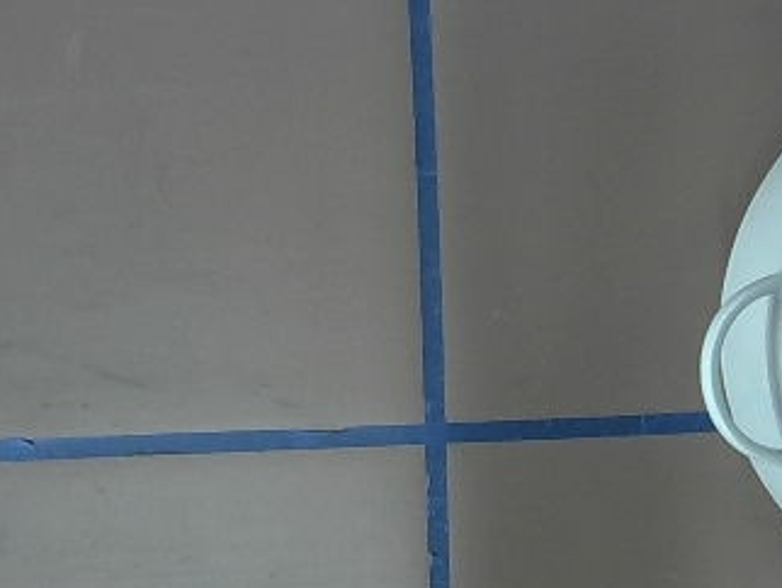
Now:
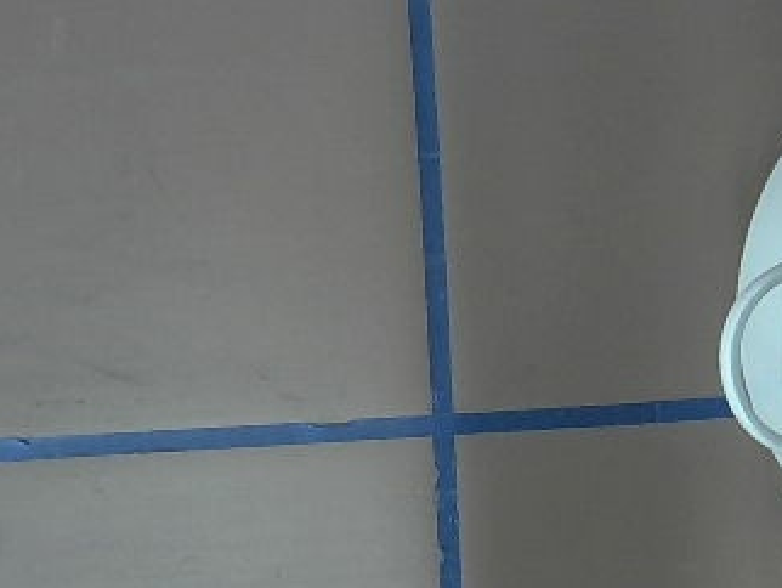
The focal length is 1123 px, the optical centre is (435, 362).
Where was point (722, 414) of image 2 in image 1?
[704, 428]
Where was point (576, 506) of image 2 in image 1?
[563, 515]
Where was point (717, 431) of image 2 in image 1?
[700, 444]
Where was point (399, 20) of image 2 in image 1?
[401, 44]
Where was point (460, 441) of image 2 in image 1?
[451, 449]
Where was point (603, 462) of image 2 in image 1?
[590, 473]
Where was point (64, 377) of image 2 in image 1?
[70, 381]
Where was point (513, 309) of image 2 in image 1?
[505, 323]
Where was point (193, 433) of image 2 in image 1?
[193, 437]
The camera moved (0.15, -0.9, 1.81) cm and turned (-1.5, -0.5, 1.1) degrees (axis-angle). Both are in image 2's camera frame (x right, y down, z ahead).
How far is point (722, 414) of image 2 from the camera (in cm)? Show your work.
Match in image 1: (704, 428)
Lens distortion: small
Corrected for the turn = (704, 428) rotated by (1.5, 0.5, -1.1) degrees = (715, 393)
Parallax in y = 393 - 414 = -21 px
Pixels from centre = 393 - 362 = 31 px
Depth = (focal length · move down - pixels from centre · move ahead) / parallax = (1123 · (-0.9) - 31 · 1.81) / (-21) = (-1010.7 - 56.11) / (-21) = -1066.81 / (-21) = 50.8 cm
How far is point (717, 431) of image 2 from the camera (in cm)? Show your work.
Match in image 1: (700, 444)
Lens distortion: small
Corrected for the turn = (700, 444) rotated by (1.5, 0.5, -1.1) degrees = (711, 409)
Parallax in y = 409 - 431 = -22 px
Pixels from centre = 409 - 362 = 47 px
Depth = (focal length · move down - pixels from centre · move ahead) / parallax = (1123 · (-0.9) - 47 · 1.81) / (-22) = (-1010.7 - 85.07) / (-22) = -1095.77 / (-22) = 49.8 cm
